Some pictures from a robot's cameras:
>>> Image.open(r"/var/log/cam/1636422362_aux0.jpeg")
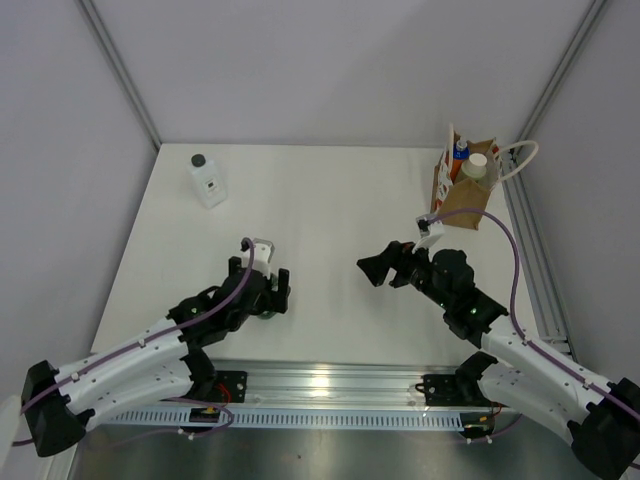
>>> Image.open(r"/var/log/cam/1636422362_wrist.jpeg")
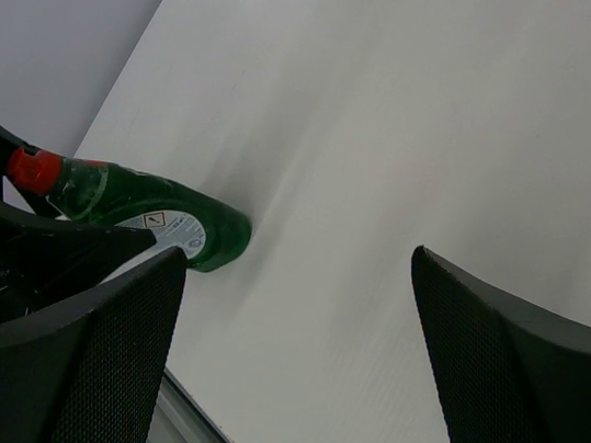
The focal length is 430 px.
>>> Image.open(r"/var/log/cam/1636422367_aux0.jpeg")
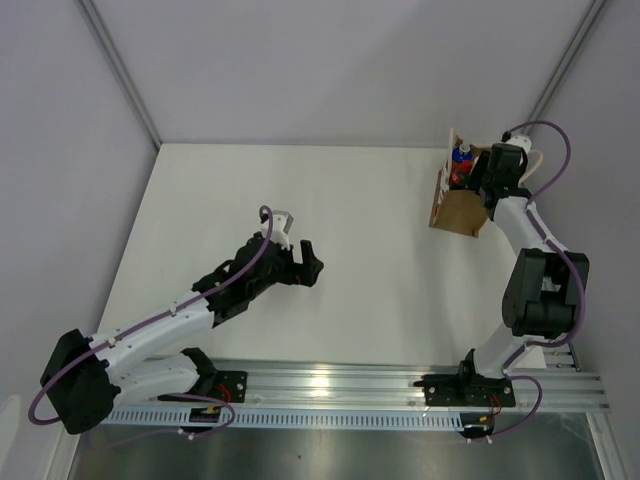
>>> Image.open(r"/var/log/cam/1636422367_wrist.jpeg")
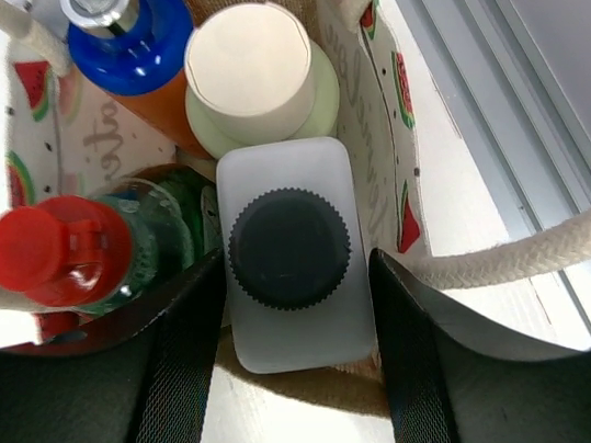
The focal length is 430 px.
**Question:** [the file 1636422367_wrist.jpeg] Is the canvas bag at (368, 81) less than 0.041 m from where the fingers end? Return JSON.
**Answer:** {"answer": false}

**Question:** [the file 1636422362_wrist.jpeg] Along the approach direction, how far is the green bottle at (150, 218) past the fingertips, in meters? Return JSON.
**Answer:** {"answer_m": 0.122}

